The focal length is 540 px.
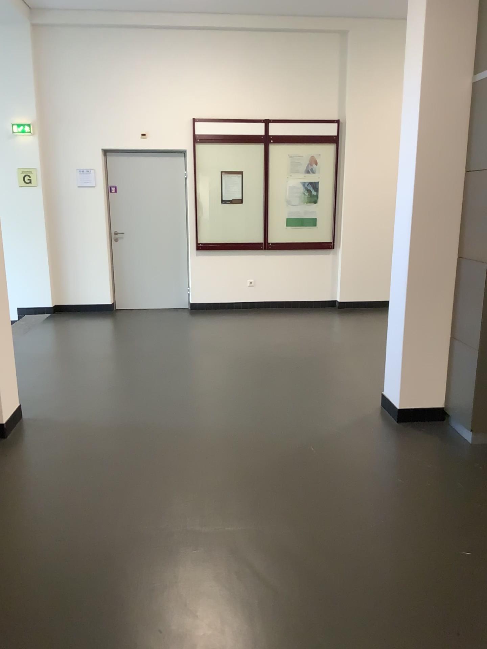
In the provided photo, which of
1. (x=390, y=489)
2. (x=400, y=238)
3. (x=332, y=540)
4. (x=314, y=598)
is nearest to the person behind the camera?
(x=314, y=598)

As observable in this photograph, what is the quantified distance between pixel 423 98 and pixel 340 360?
238 cm

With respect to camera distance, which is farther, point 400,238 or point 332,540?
point 400,238

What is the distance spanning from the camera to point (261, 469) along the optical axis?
294 centimetres

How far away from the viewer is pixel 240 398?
3965mm

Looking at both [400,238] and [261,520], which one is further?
[400,238]

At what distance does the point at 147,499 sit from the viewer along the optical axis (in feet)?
8.63

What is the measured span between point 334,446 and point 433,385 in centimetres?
84

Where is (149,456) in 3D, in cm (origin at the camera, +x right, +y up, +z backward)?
(-54, -76, -306)

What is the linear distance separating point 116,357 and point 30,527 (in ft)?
8.47

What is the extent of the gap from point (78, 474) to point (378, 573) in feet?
5.24

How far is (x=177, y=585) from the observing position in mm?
2051

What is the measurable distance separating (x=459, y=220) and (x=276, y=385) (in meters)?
1.79

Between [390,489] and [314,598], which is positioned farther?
[390,489]

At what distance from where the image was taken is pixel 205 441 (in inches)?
128

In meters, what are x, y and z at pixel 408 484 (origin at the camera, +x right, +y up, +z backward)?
(0.84, -0.83, -2.78)

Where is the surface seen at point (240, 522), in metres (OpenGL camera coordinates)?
(-0.02, -0.91, -2.45)

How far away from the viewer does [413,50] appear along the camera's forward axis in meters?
3.09

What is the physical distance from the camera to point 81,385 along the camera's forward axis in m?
4.20

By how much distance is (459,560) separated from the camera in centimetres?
221

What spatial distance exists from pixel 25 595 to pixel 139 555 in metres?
0.44

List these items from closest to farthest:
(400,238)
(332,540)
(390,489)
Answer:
(332,540) < (390,489) < (400,238)

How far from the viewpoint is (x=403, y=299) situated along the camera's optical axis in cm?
338
